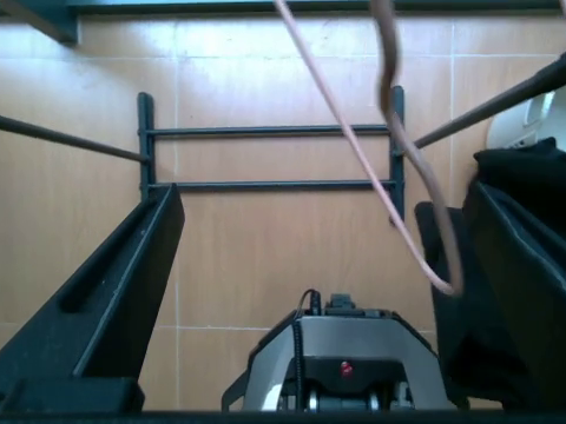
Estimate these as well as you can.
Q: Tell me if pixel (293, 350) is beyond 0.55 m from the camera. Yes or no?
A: Yes
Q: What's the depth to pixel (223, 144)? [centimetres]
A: About 113.0 cm.
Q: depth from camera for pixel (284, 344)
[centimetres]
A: It's about 89.3 cm away.
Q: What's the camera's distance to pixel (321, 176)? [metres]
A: The depth is 1.120 m.
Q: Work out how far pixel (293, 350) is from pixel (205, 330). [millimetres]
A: Somewhere around 371 mm.
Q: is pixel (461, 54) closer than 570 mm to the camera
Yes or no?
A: No
